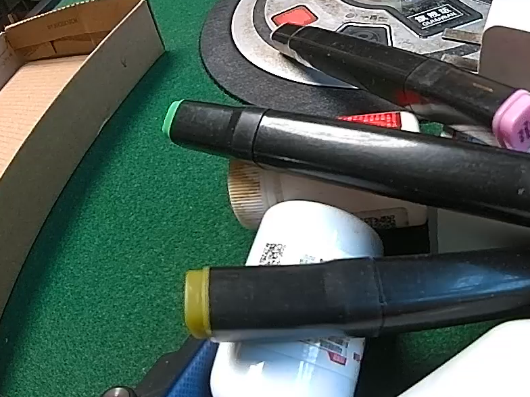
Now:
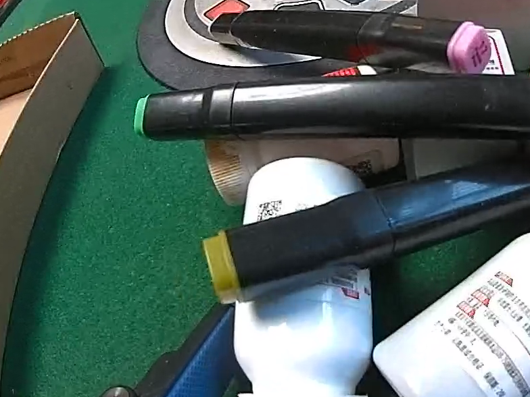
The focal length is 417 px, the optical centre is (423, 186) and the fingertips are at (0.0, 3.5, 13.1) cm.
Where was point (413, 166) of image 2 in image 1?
[436, 234]
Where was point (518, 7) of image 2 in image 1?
out of view
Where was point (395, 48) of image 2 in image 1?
[442, 104]
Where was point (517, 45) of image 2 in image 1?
out of view
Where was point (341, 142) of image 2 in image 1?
[364, 194]
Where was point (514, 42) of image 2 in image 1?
out of view
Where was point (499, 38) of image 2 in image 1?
out of view
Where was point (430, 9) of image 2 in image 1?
[493, 60]
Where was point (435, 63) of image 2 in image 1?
[480, 129]
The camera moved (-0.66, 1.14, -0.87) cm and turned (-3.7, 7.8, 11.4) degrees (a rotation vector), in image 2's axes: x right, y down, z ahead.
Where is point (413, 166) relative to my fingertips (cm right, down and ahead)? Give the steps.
Same point in image 1: (436, 234)
Lens distortion: small
With the camera's turn undone = (436, 234) rotated by (3.7, -7.8, -11.4) degrees = (386, 209)
Shift in y = 209 - 166 = 43 px
Pixels from centre = 209 - 186 = 23 px
Depth = (focal length · move down - pixels from centre · move ahead) / shift = (417 · 1.14 - 23 · (-0.87)) / 43 = (475.38 - (-20.01)) / 43 = 495.39 / 43 = 11.5 cm
Right of the camera = (x - centre x) · depth / focal length = (413 - 423) · 11.5 / 417 = -0.3 cm
Down from the camera = (y - centre y) · depth / focal length = (166 - 186) · 11.5 / 417 = -0.6 cm
From the fingertips = (right, down, depth) - fingertips = (-0.3, -0.6, 11.5) - (0.0, 3.5, 13.1) = (-0.3, -4.1, -1.6) cm
Would closing now pinch that exact spot? no
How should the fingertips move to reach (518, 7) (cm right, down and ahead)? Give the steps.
Same point in image 1: out of view, so can't triangulate
Estimated depth ≈ 14.5 cm
Right of the camera ≈ 3.6 cm
Down from the camera ≈ -6.8 cm
From the fingertips = (right, down, depth) - fingertips = (3.6, -6.8, 14.5) - (0.0, 3.5, 13.1) = (3.6, -10.3, 1.4) cm
Would closing now pinch that exact spot? no
